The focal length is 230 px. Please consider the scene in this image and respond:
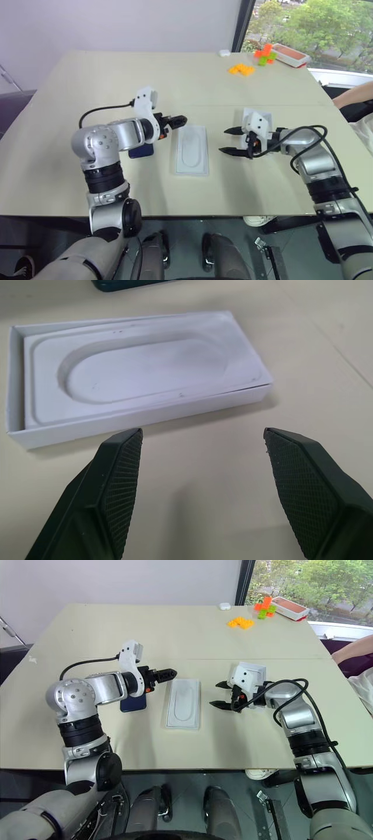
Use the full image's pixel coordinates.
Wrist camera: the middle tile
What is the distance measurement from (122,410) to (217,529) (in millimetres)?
88

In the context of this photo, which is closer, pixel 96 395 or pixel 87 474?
pixel 87 474

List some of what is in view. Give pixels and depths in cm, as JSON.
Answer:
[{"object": "white insert", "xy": [140, 368], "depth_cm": 18.0}]

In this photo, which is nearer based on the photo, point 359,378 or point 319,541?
point 319,541

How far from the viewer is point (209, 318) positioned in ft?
0.690

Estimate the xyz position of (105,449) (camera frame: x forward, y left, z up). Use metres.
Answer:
(0.073, 0.025, -0.009)

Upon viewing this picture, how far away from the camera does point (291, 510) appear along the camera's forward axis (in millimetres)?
78

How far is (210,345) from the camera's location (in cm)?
20.2

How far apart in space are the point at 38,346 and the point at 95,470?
0.160 metres

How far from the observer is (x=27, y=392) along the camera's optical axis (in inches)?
6.01

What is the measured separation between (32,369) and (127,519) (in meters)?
0.145

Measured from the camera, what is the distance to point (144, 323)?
0.651ft

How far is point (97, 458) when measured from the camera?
0.069m

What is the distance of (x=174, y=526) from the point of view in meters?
0.118

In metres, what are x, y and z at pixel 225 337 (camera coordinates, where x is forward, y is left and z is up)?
(0.203, -0.038, 0.073)

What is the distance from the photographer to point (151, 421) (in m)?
0.157

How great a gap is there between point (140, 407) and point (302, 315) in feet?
0.738
